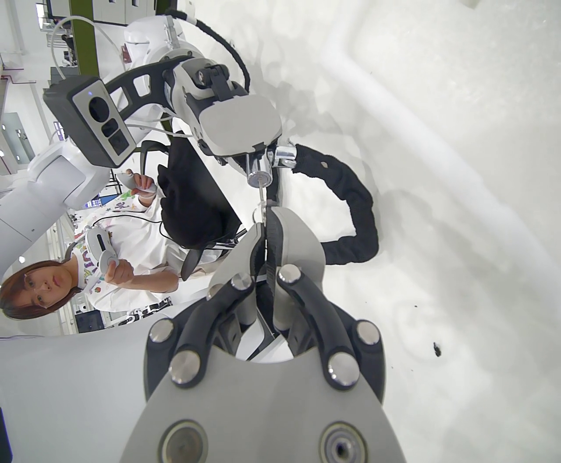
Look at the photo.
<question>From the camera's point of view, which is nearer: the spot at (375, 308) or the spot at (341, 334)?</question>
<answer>the spot at (341, 334)</answer>
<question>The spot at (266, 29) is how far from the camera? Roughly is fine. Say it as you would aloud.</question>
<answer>twenty-three centimetres</answer>
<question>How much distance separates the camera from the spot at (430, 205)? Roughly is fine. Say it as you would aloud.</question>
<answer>sixteen centimetres</answer>
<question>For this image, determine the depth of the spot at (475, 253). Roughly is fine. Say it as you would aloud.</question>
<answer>fifteen centimetres</answer>
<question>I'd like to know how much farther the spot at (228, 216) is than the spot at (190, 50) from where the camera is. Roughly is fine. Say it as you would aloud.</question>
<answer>forty-eight centimetres</answer>
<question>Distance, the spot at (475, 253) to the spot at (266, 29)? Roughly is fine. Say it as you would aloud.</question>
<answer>thirty-one centimetres</answer>
